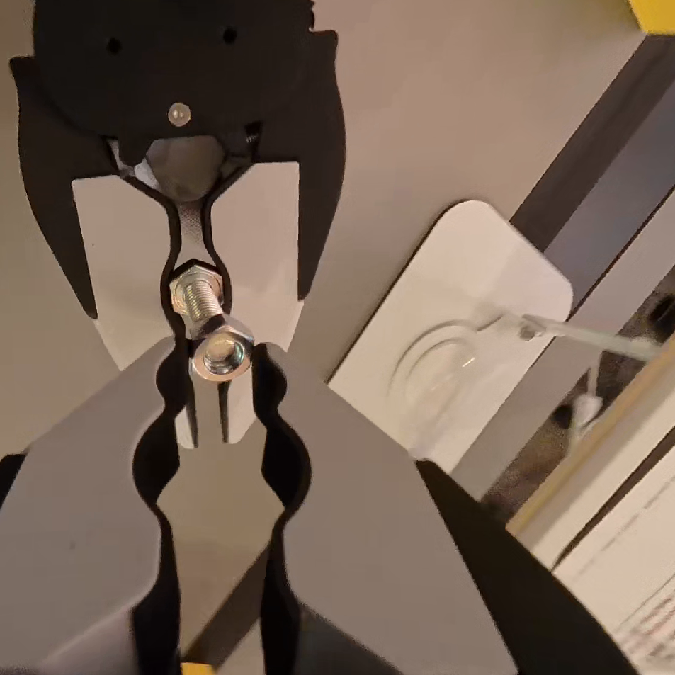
Between point (x=401, y=397) and point (x=313, y=651), the one that lies farther from the camera is point (x=401, y=397).
Measured point to point, point (x=319, y=76) and point (x=313, y=651) are 5.8 in apart.
The range offset of point (x=659, y=110) beyond point (x=633, y=352) is 4.4 in.
The camera is separated from point (x=652, y=352) by 13.8 in.
The camera is separated from point (x=146, y=118) by 6.1 in.
Going straight from point (x=401, y=397) to point (x=652, y=352) covers 6.4 in.
In the real scene, point (x=659, y=110) and point (x=146, y=118) are separated by 17.2 in, point to point.
